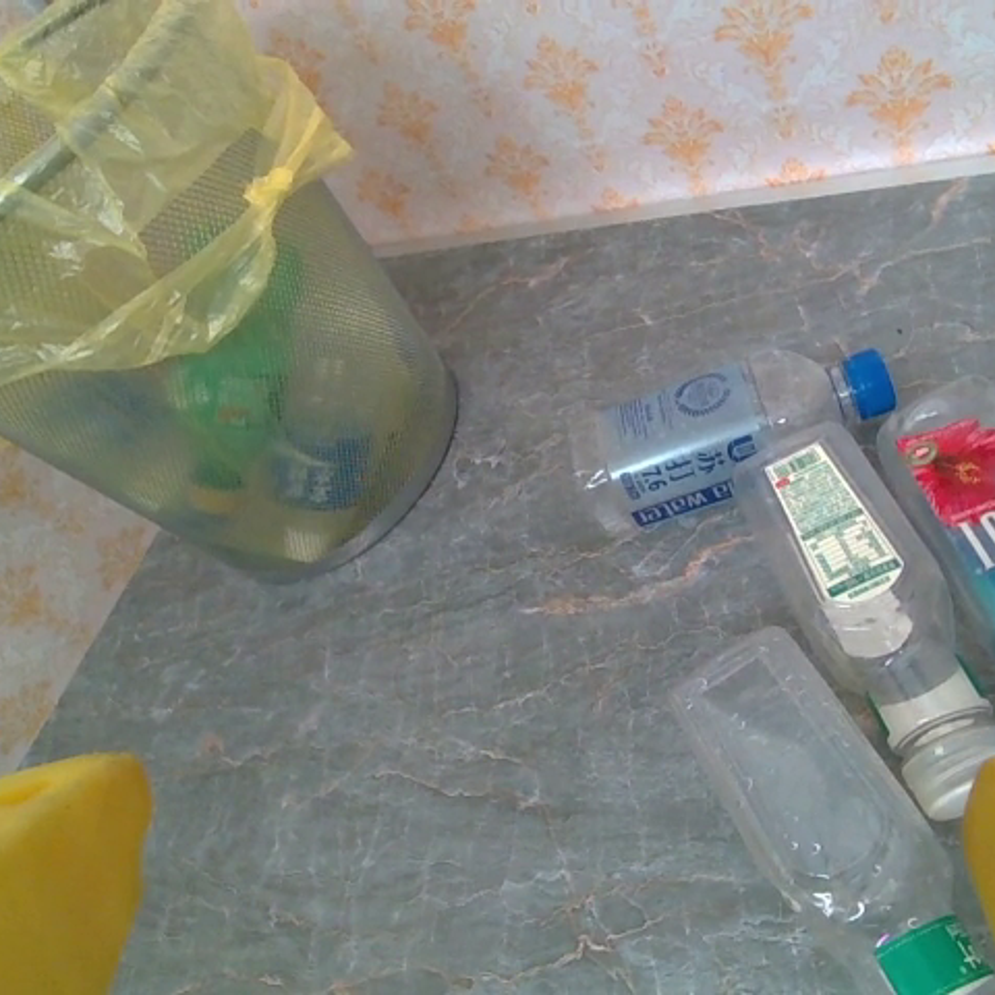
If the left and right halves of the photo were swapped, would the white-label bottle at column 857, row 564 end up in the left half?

yes

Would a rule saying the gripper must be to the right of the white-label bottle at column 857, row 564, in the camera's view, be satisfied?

no

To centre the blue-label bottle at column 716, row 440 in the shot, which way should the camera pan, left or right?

right

